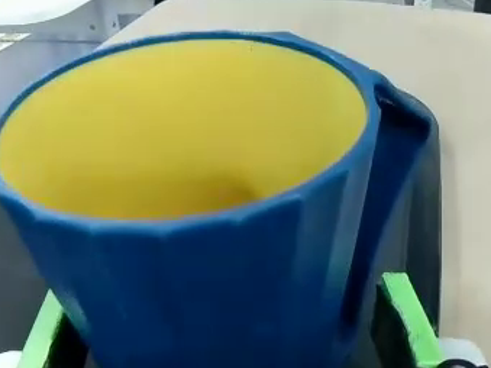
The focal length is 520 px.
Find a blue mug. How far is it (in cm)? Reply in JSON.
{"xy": [200, 255], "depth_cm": 7.7}
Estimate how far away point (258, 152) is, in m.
0.14
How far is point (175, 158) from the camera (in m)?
0.14
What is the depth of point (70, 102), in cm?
12.3
